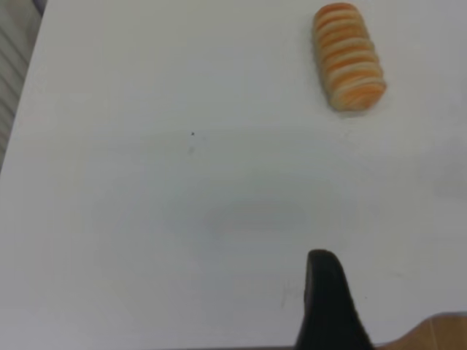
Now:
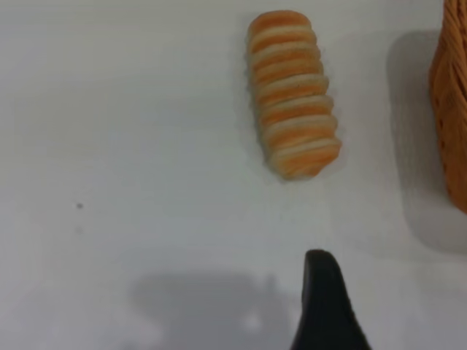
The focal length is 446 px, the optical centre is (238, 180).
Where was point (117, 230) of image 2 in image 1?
[218, 150]
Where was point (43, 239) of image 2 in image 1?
[166, 155]
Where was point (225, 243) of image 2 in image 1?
[298, 159]
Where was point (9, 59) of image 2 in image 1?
[144, 46]
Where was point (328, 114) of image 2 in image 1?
[376, 63]
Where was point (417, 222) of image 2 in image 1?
[453, 144]
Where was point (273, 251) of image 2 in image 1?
[337, 164]
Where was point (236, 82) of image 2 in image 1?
[304, 55]
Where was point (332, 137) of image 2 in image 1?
[380, 78]
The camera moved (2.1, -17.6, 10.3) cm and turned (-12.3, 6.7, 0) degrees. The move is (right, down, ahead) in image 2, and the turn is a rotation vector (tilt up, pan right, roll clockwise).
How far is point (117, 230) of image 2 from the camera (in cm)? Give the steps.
Match in image 1: (218, 150)
Lens distortion: small
Without the rotation = (218, 150) rotated by (12.3, -6.7, 0) degrees = (163, 50)
Disparity in y = 50 - 230 = -180 px
Pixels from centre = 50 - 180 = -130 px
Depth = (focal length · move down - pixels from centre · move ahead) / disparity = (446 · (-17.6) - (-130) · 10.3) / (-180) = (-7849.6 - (-1339)) / (-180) = -6510.6 / (-180) = 36.2 cm
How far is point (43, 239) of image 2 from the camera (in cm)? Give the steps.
Match in image 1: (166, 155)
Lens distortion: small
Without the rotation = (166, 155) rotated by (12.3, -6.7, 0) degrees = (107, 54)
Disparity in y = 54 - 239 = -185 px
Pixels from centre = 54 - 180 = -126 px
Depth = (focal length · move down - pixels from centre · move ahead) / disparity = (446 · (-17.6) - (-126) · 10.3) / (-185) = (-7849.6 - (-1297.8)) / (-185) = -6551.8 / (-185) = 35.4 cm
